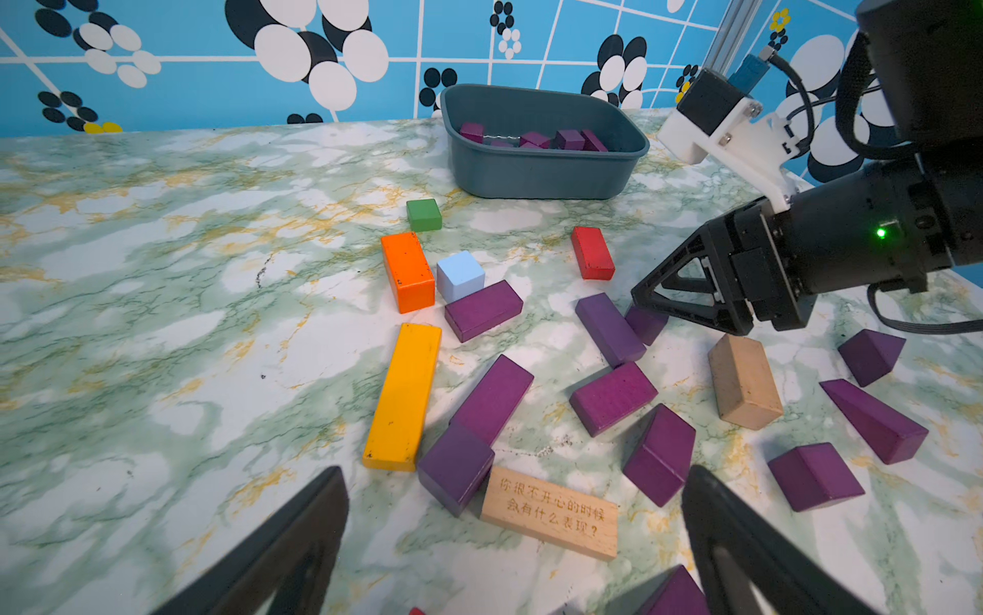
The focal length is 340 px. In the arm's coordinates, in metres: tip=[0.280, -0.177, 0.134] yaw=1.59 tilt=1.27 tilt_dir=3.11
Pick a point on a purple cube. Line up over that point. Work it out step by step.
Purple cube: at (817, 481)
Spot straight below the gripper: (471, 570)
Offset right in the image: about 0.206 m
Offset up in the image: about 0.039 m
Image right, in the arm's axes = (cos(yaw), sin(yaw)) = (cos(1.59), sin(1.59)) = (-0.019, 1.000)
Image up, in the arm's axes = (-sin(yaw), cos(yaw)) = (-1.000, -0.019)
Move = offset right * image right + offset up * image up = 0.206 * (-0.019, 1.000) + 0.039 * (-1.000, -0.019) = (-0.043, 0.205) m
Goal = tip + move = (0.280, -0.177) + (-0.043, 0.205) = (0.237, 0.028) m
Distance to move = sqrt((-0.043)^2 + 0.205^2) = 0.209 m
Already lined up (within 0.02 m)? 0.209 >= 0.02, so no
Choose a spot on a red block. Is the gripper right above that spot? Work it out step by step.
Red block: at (592, 252)
Spot straight below the gripper: (471, 570)
Offset right in the image: about 0.102 m
Offset up in the image: about 0.238 m
Image right, in the arm's axes = (cos(yaw), sin(yaw)) = (cos(1.59), sin(1.59)) = (-0.019, 1.000)
Image up, in the arm's axes = (-sin(yaw), cos(yaw)) = (-1.000, -0.019)
Move = offset right * image right + offset up * image up = 0.102 * (-0.019, 1.000) + 0.238 * (-1.000, -0.019) = (-0.240, 0.097) m
Goal = tip + move = (0.280, -0.177) + (-0.240, 0.097) = (0.040, -0.080) m
Distance to move = sqrt((-0.240)^2 + 0.097^2) = 0.259 m
Lined up (within 0.02 m)? 0.259 >= 0.02, so no
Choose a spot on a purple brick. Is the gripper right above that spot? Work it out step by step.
Purple brick: at (486, 411)
Spot straight below the gripper: (471, 570)
Offset right in the image: about 0.002 m
Offset up in the image: about 0.075 m
Image right, in the arm's axes = (cos(yaw), sin(yaw)) = (cos(1.59), sin(1.59)) = (-0.019, 1.000)
Image up, in the arm's axes = (-sin(yaw), cos(yaw)) = (-1.000, -0.019)
Move = offset right * image right + offset up * image up = 0.002 * (-0.019, 1.000) + 0.075 * (-1.000, -0.019) = (-0.075, 0.001) m
Goal = tip + move = (0.280, -0.177) + (-0.075, 0.001) = (0.205, -0.176) m
Distance to move = sqrt((-0.075)^2 + 0.001^2) = 0.075 m
Lined up (within 0.02 m)? 0.075 >= 0.02, so no
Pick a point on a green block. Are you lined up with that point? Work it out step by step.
Green block: at (421, 210)
Spot straight below the gripper: (471, 570)
Offset right in the image: about -0.072 m
Offset up in the image: about 0.268 m
Image right, in the arm's axes = (cos(yaw), sin(yaw)) = (cos(1.59), sin(1.59)) = (-0.019, 1.000)
Image up, in the arm's axes = (-sin(yaw), cos(yaw)) = (-1.000, -0.019)
Move = offset right * image right + offset up * image up = -0.072 * (-0.019, 1.000) + 0.268 * (-1.000, -0.019) = (-0.267, -0.077) m
Goal = tip + move = (0.280, -0.177) + (-0.267, -0.077) = (0.013, -0.254) m
Distance to move = sqrt((-0.267)^2 + (-0.077)^2) = 0.278 m
Lined up (within 0.02 m)? 0.278 >= 0.02, so no
